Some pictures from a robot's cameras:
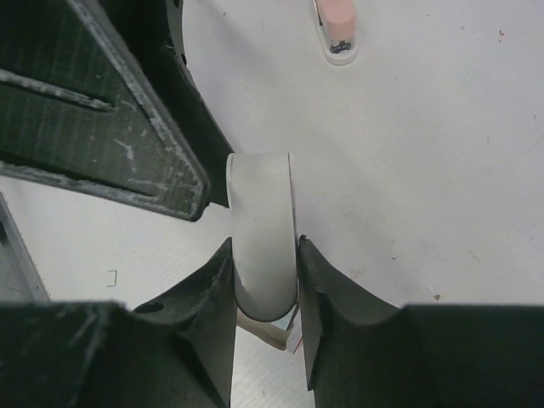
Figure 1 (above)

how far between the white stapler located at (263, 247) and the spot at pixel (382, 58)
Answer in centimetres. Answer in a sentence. From the white stapler located at (263, 247) to the spot at pixel (382, 58) it is 22.3 cm.
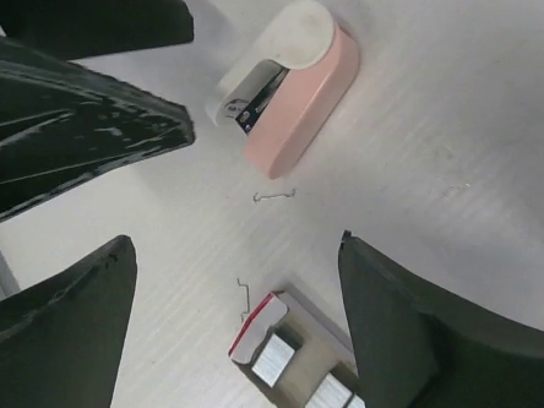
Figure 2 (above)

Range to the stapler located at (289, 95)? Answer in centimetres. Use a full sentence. The distance between the camera and the stapler located at (289, 95) comes out to 18.1 cm.
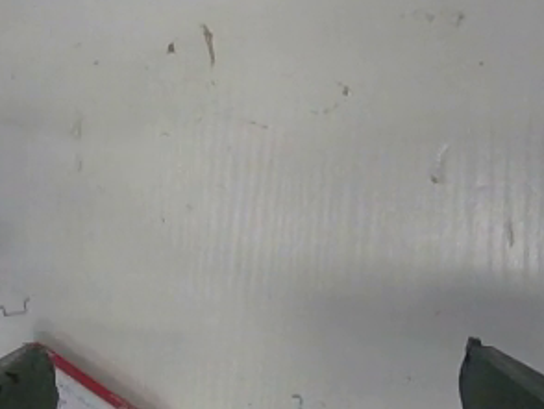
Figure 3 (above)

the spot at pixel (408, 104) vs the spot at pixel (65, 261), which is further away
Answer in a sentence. Given the spot at pixel (408, 104) and the spot at pixel (65, 261), the farther one from the lens is the spot at pixel (65, 261).
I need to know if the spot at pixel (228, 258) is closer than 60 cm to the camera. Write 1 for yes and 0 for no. 1
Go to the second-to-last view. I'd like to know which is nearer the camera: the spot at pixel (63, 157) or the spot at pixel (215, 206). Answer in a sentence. In the comparison between the spot at pixel (63, 157) and the spot at pixel (215, 206), the closer to the camera is the spot at pixel (63, 157).
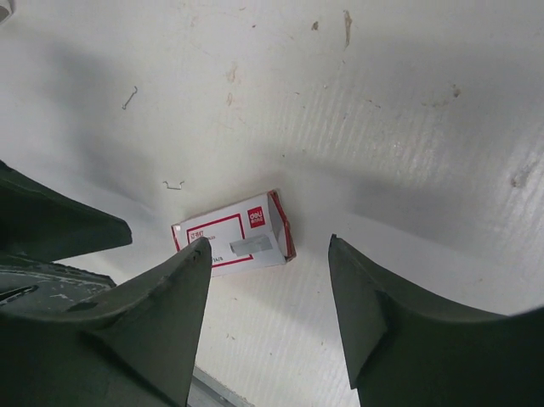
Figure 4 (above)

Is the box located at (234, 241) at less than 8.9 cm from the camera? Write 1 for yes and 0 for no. 0
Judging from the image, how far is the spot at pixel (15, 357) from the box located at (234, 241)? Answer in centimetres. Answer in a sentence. Measured in 3D, the distance from the spot at pixel (15, 357) to the box located at (234, 241) is 14.3 cm.
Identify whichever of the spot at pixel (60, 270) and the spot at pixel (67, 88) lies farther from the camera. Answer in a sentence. When the spot at pixel (60, 270) and the spot at pixel (67, 88) are compared by camera distance, the farther is the spot at pixel (67, 88).
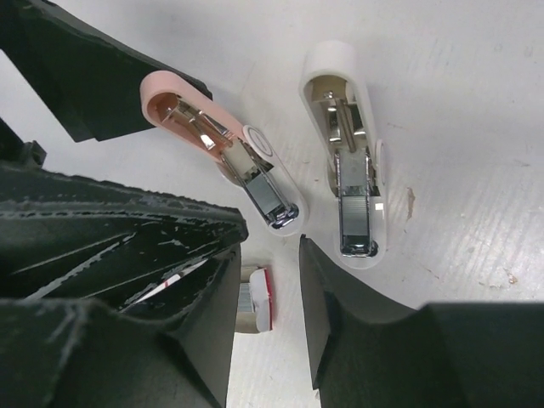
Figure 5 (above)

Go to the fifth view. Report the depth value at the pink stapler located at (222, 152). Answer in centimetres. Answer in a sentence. From where the picture was taken, the pink stapler located at (222, 152) is about 18.3 cm away.
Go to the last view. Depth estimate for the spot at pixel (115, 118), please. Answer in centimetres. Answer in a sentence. The spot at pixel (115, 118) is at a depth of 16.9 cm.
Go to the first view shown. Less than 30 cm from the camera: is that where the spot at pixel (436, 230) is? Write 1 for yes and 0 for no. 1
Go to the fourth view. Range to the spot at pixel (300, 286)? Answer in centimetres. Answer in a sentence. Along the camera's viewing axis, the spot at pixel (300, 286) is 18.6 cm out.
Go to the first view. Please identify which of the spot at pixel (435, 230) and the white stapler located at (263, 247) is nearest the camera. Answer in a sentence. Of the two, the spot at pixel (435, 230) and the white stapler located at (263, 247), the one nearest the camera is the white stapler located at (263, 247).
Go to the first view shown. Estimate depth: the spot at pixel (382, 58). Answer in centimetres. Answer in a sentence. As far as I can tell, the spot at pixel (382, 58) is 26.7 cm from the camera.
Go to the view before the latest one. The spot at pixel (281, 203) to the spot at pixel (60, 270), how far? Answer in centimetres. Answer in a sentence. The estimated distance from the spot at pixel (60, 270) to the spot at pixel (281, 203) is 11.7 cm.
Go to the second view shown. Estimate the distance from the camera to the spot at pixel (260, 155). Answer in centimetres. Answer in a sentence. The spot at pixel (260, 155) lies at roughly 19.0 cm from the camera.
